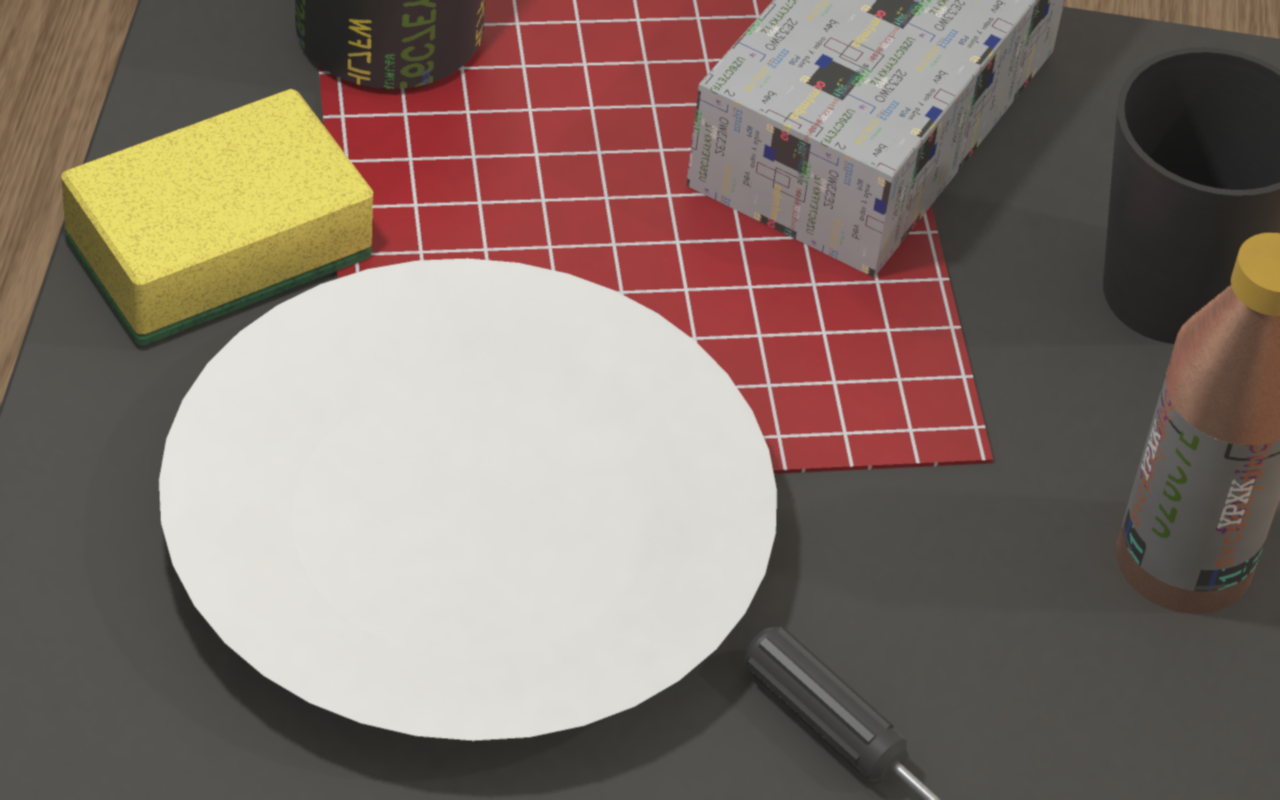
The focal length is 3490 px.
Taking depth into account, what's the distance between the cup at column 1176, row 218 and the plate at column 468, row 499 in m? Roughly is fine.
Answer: 0.3
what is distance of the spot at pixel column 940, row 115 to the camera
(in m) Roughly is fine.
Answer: 1.5
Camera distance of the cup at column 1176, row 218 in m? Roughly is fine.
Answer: 1.4
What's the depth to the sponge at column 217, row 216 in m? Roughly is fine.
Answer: 1.4
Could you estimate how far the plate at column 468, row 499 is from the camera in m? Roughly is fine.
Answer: 1.4
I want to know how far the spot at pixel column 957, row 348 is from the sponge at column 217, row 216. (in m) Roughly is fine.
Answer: 0.3
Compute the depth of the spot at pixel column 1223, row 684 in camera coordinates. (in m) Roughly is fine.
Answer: 1.4
